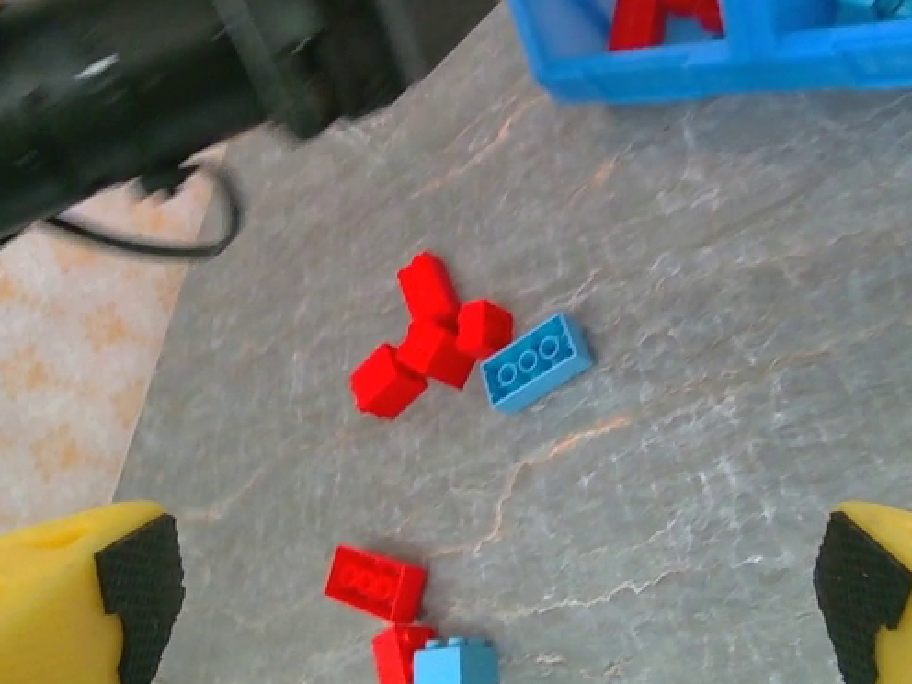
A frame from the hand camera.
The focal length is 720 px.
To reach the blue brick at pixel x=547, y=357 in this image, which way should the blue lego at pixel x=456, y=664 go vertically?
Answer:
up
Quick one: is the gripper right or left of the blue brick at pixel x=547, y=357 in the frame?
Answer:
left
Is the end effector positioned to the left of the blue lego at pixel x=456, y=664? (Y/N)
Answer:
N.
